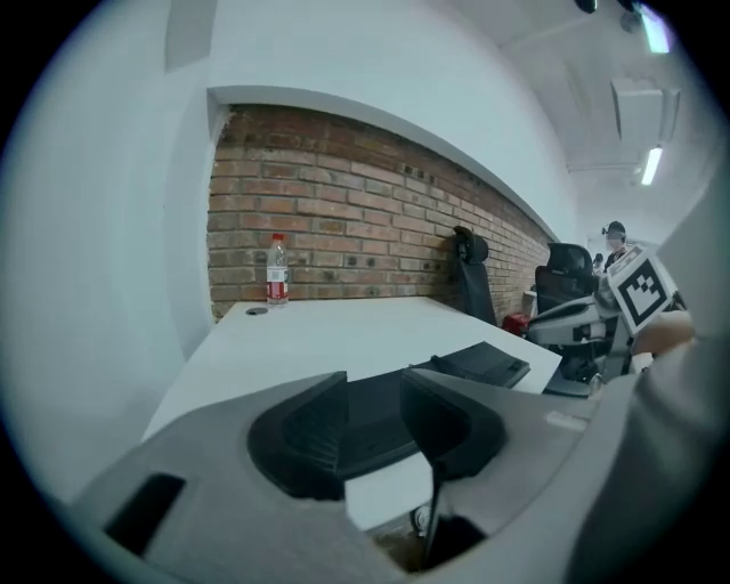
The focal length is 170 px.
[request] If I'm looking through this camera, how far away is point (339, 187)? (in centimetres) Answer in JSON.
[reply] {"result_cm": 55.5}
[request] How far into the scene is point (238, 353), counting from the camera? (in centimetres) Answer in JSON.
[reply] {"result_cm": 27.0}
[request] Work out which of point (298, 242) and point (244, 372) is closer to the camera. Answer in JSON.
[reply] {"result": "point (244, 372)"}
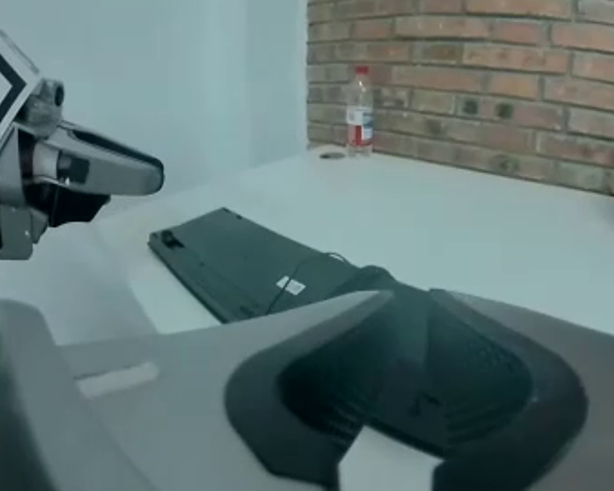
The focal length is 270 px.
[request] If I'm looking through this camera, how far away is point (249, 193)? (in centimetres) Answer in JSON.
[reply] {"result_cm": 51.8}
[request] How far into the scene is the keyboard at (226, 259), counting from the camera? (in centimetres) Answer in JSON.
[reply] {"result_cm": 33.2}
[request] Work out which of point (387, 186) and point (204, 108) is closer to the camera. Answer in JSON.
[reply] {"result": "point (387, 186)"}
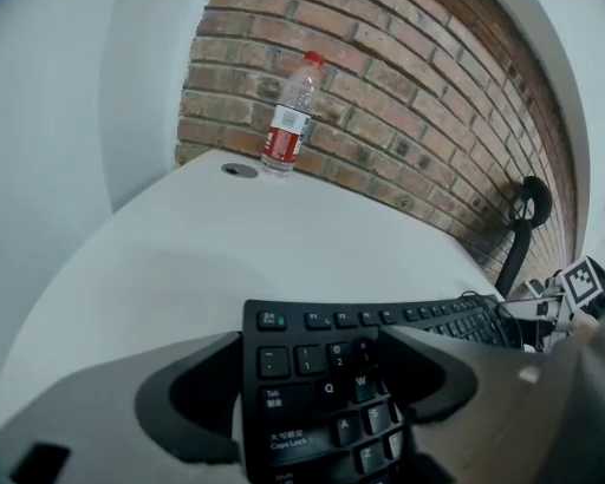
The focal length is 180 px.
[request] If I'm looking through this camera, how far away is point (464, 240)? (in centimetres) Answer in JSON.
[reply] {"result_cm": 54.5}
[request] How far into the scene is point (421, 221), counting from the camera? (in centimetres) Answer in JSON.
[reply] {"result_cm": 48.9}
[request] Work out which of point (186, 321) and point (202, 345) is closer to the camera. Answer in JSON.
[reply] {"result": "point (202, 345)"}
